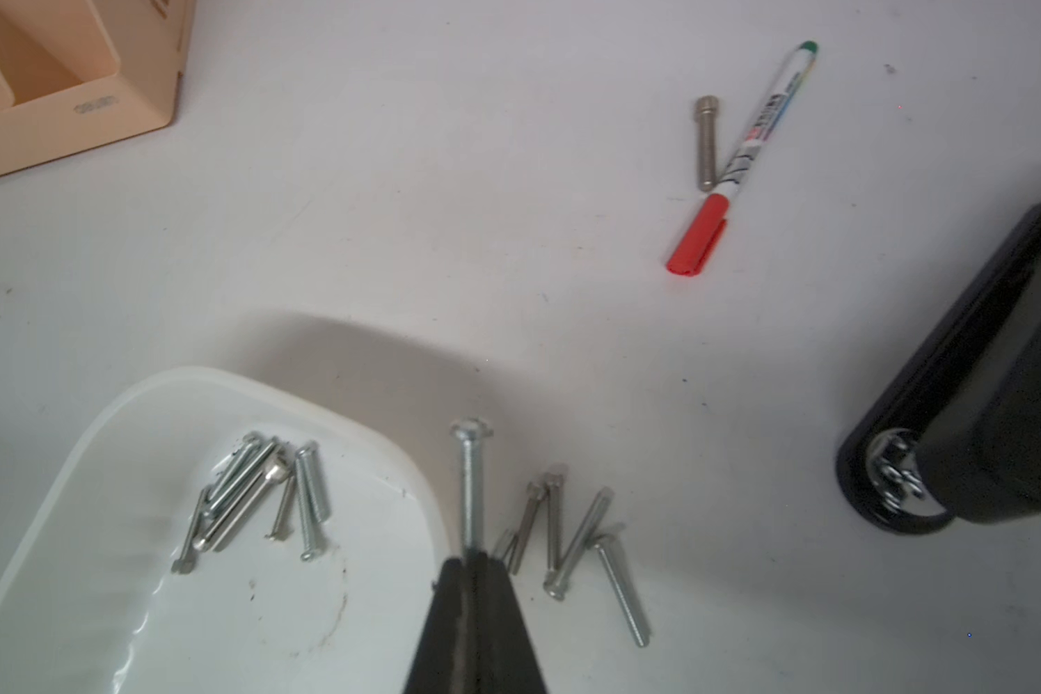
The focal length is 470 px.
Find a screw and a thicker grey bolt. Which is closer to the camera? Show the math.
Screw: at (554, 585), depth ≈ 18.7 cm
Thicker grey bolt: at (708, 106), depth ≈ 24.5 cm
Depths: 18.7 < 24.5
Closer to the camera: screw
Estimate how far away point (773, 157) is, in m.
0.236
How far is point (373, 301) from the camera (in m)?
0.252
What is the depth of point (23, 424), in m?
0.272
